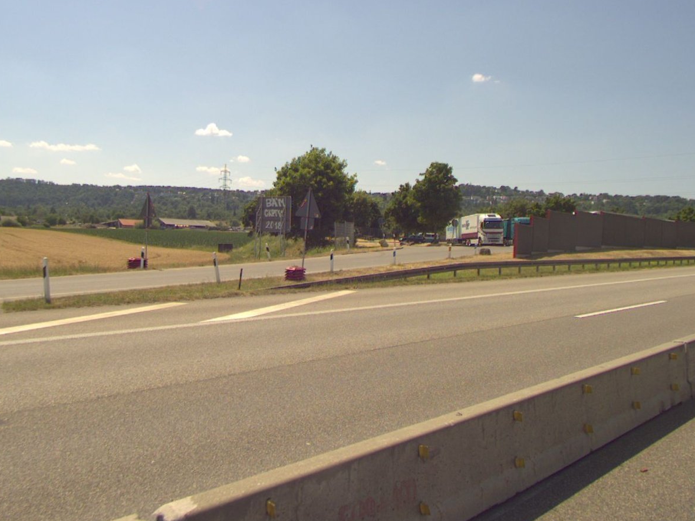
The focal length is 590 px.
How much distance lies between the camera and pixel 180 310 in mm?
12506

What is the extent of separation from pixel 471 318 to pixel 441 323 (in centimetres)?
125

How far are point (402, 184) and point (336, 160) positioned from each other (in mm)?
27467

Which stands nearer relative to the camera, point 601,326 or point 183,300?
point 601,326

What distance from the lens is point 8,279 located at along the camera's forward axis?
18.9 m

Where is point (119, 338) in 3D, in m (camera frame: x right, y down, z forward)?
(-3.53, 1.17, 8.70)

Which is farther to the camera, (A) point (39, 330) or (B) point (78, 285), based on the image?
(B) point (78, 285)

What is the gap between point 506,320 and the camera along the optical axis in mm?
12130

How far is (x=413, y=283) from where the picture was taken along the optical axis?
22.2 m

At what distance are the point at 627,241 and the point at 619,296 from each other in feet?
160

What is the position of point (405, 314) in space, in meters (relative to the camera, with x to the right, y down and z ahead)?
(1.18, 1.10, 12.83)

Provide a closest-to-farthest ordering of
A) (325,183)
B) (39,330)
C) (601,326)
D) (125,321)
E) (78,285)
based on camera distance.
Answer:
(39,330) < (125,321) < (601,326) < (78,285) < (325,183)

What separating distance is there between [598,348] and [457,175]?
59.1 meters

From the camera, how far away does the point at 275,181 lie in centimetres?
5251

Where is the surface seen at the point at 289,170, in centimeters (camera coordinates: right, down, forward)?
(-548, -813, 5468)

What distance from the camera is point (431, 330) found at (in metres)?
10.5

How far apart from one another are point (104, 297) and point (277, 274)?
35.0 ft

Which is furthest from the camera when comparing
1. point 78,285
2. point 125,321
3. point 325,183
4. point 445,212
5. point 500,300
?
point 445,212

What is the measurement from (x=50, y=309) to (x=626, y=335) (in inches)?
440

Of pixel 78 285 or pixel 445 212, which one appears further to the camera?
pixel 445 212

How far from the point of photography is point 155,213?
26111 millimetres

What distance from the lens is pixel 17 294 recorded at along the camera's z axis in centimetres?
1446

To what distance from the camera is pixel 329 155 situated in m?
52.4
